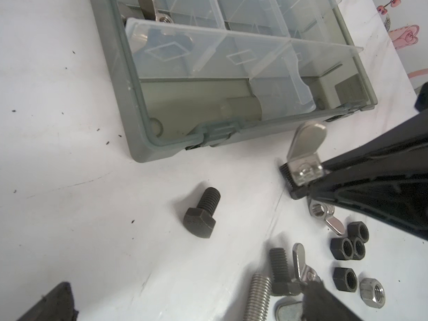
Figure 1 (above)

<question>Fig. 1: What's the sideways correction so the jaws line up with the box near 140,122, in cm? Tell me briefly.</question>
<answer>2.6cm left, more or less.</answer>
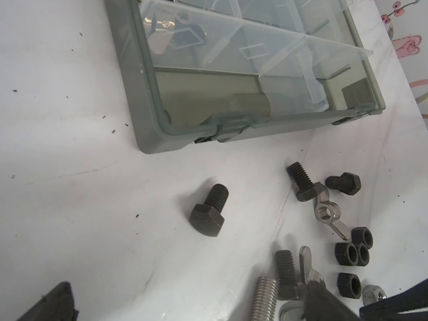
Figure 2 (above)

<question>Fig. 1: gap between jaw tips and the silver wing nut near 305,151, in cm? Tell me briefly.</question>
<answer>Looks like 10.1cm.</answer>
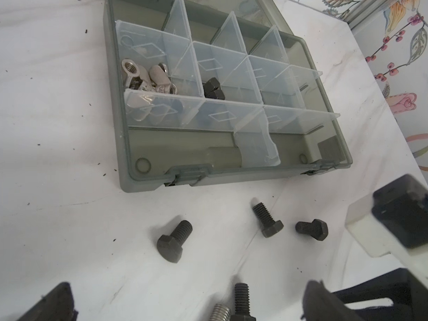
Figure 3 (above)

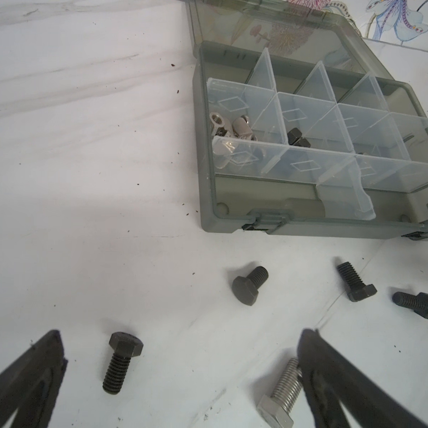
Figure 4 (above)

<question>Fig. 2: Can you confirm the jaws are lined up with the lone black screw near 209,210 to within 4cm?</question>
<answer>yes</answer>
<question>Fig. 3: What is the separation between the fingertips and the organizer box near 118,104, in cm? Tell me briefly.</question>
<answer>roughly 14.6cm</answer>
